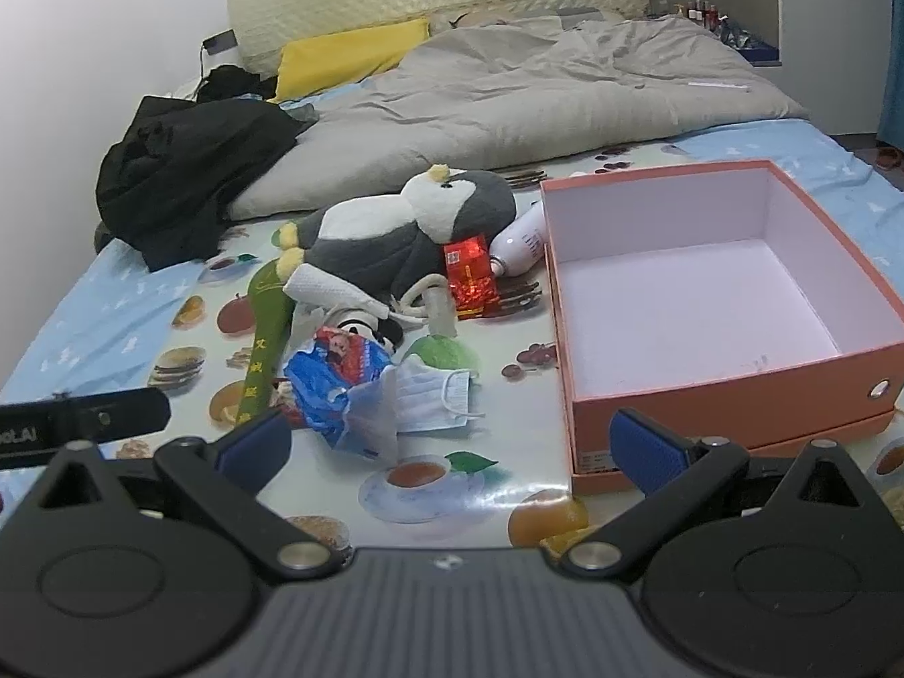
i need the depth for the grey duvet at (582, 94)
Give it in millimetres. It's about 853mm away.
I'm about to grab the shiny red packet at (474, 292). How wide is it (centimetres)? Just about 5.5cm.
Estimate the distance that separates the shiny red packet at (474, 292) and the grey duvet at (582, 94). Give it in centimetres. Close to 49.9cm.
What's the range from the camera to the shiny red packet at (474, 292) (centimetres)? 59.3cm, roughly.
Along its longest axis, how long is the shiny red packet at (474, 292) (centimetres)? My estimate is 9.8cm.
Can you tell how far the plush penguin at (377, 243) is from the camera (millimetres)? The depth is 605mm.
